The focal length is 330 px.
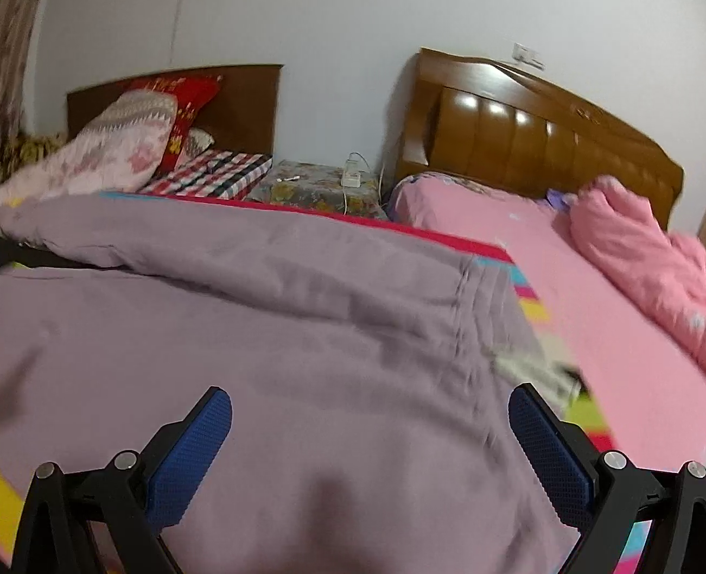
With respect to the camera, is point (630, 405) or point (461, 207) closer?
point (630, 405)

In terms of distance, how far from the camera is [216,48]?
1232 mm

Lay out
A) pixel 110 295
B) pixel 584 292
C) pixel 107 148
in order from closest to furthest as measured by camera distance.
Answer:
pixel 110 295 < pixel 584 292 < pixel 107 148

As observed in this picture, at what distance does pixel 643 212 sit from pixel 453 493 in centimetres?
112.1

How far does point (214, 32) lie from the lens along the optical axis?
1.183m

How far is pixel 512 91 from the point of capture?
1208 millimetres

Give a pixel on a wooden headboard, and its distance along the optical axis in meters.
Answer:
(532, 138), 1.259 meters

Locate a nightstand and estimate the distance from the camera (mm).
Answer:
(315, 190), 1241 mm

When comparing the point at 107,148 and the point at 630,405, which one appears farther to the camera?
the point at 107,148

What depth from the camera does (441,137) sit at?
4.251 ft

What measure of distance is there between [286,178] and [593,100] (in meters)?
1.626

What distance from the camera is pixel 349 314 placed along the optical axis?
0.288 m

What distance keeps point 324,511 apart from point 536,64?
1825 millimetres

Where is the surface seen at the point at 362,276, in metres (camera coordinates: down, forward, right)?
(-0.012, 0.357, 0.010)

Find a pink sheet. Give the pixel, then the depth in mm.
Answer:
(613, 328), 546 mm

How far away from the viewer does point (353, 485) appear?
0.168 meters

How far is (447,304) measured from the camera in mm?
335

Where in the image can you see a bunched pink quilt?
(694, 296)

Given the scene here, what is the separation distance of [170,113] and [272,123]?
1.688 ft

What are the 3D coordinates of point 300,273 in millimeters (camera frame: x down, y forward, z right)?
(-12, 298, -47)

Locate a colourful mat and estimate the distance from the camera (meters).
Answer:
(532, 309), 0.388 meters

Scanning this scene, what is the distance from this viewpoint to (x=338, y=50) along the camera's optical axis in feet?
4.113
